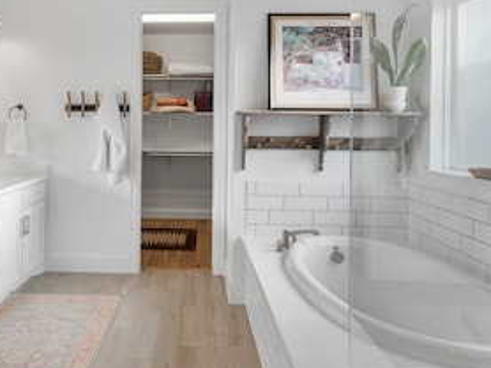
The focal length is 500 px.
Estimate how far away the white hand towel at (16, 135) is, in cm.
393.0
